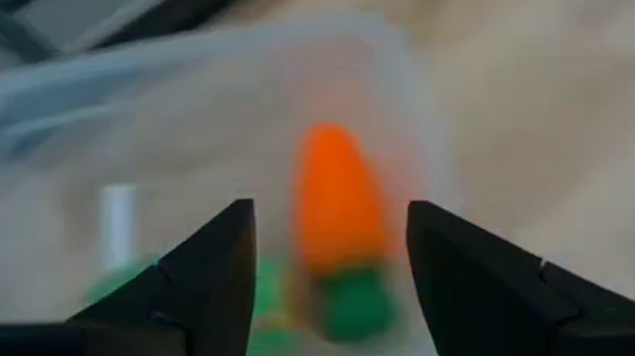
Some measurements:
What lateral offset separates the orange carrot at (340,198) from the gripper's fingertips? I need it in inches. right by 0.4in
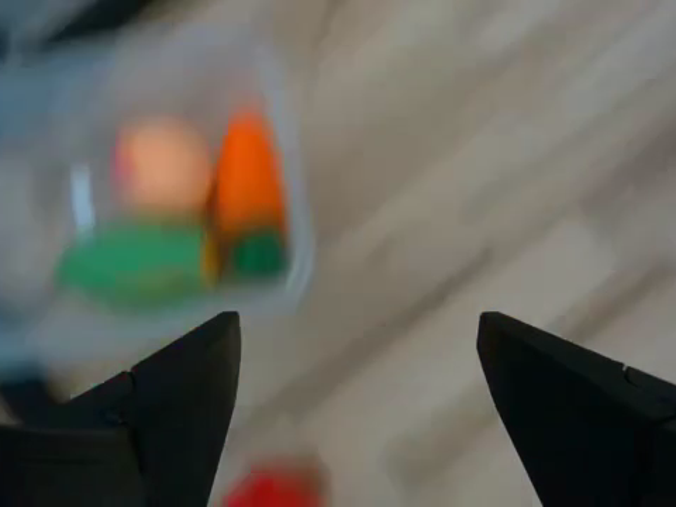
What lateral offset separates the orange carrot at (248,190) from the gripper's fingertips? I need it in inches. left by 1.9in
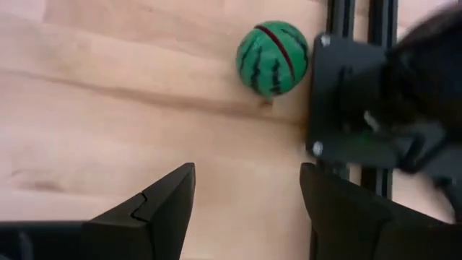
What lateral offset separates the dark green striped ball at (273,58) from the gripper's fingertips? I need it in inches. right by 1.0in
